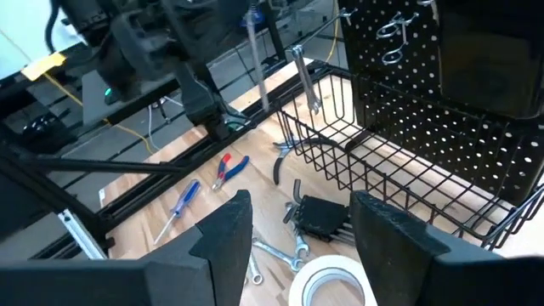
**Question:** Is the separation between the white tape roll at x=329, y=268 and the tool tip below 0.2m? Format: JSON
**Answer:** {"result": false}

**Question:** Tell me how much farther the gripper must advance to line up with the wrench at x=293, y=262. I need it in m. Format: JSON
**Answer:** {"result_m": 0.256}

